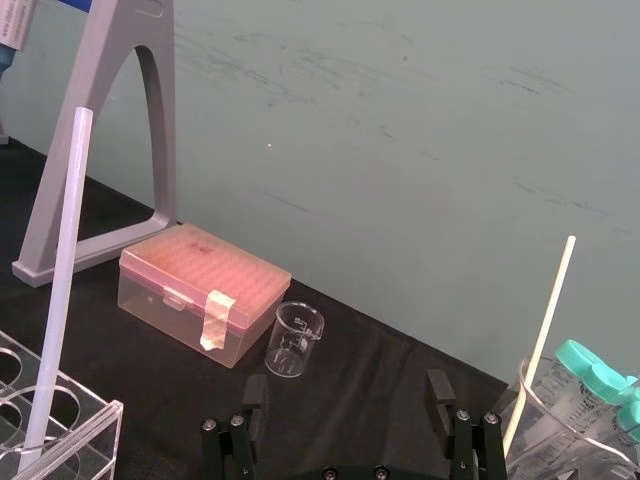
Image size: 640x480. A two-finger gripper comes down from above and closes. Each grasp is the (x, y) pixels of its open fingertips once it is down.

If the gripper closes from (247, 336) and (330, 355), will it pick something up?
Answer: No

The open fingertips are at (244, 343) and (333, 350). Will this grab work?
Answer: No

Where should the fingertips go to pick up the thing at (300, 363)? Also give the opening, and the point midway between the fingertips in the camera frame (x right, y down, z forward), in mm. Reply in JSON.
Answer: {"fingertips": [[258, 369], [335, 347]], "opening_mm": 76, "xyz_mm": [-19, 88, 313]}

